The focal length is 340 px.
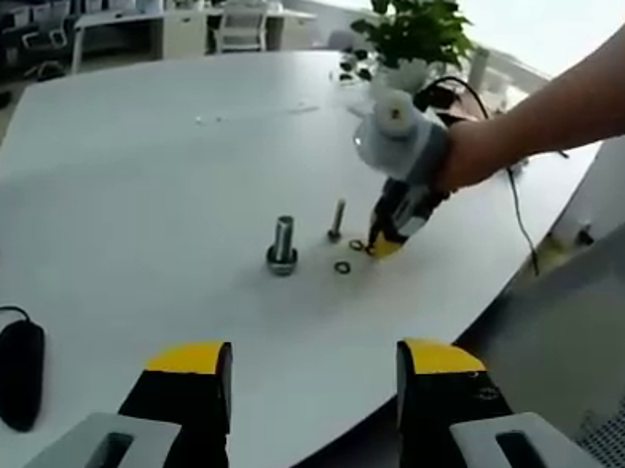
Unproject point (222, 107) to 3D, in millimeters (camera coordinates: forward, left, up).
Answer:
(715, 207, 287)

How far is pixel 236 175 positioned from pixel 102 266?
255 mm

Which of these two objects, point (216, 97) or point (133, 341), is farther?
point (216, 97)

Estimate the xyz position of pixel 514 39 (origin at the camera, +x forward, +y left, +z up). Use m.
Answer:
(2.303, -1.886, 1.718)

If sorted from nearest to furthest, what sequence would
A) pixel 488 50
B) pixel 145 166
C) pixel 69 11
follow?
pixel 145 166 < pixel 488 50 < pixel 69 11

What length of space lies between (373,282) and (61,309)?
0.358 meters

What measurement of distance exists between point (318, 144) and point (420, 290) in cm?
36.9

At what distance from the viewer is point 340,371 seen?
30.3 centimetres

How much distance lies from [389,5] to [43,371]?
132.6cm

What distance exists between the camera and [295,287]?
1.225 ft

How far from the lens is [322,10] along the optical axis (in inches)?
159.91

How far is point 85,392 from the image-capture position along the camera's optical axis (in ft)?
0.747

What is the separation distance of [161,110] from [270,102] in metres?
0.264

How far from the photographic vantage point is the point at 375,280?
39.9cm

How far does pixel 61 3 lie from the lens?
3.154 meters

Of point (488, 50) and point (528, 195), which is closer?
point (528, 195)

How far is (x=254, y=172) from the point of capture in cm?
53.2

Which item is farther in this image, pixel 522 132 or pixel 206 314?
pixel 206 314

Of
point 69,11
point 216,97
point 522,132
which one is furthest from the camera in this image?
point 69,11

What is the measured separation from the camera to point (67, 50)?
3366mm

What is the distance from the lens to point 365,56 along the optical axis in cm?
99.4

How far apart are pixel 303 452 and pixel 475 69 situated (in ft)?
4.962

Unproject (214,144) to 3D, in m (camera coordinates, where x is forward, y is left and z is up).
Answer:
(0.583, 0.180, 0.162)
